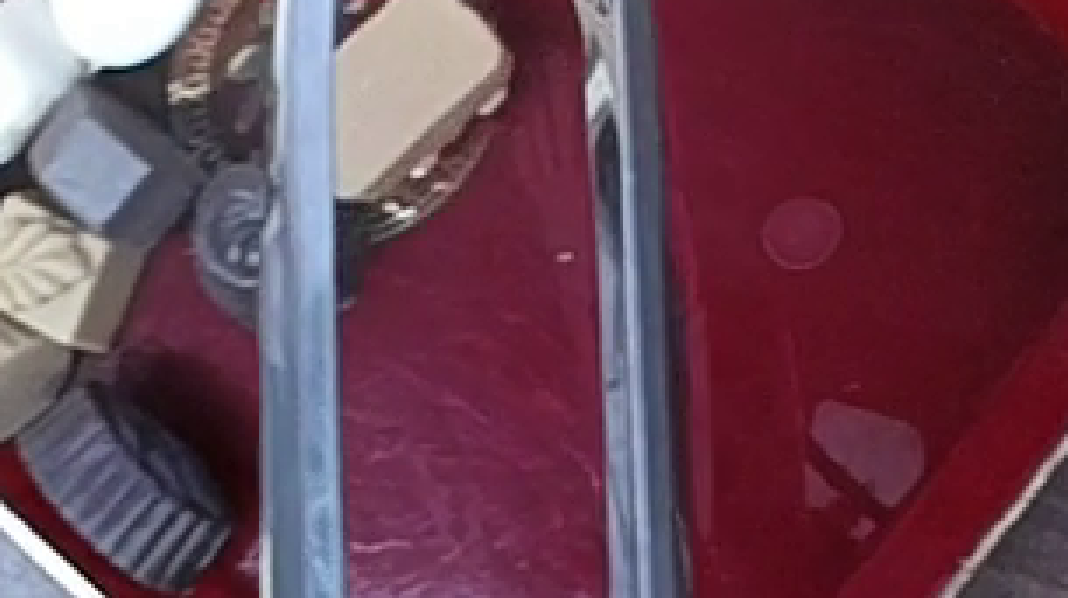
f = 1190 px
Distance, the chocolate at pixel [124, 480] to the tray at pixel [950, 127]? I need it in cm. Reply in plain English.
About 13.4 centimeters apart.
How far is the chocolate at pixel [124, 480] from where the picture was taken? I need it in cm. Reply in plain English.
17.0 centimeters or so.
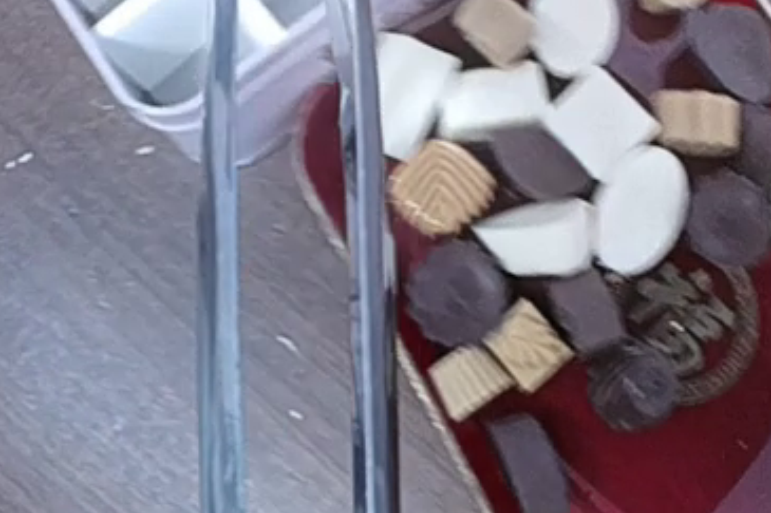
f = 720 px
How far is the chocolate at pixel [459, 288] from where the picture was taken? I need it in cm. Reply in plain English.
20.3 centimeters or so.
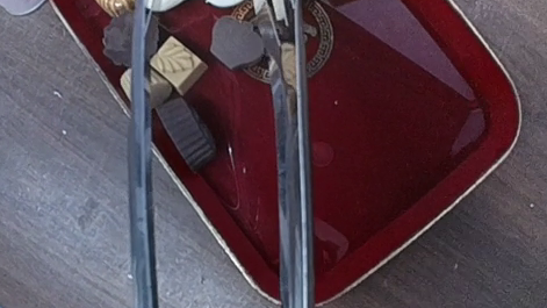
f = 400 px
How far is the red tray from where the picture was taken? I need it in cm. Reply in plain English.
18.4 centimeters or so.
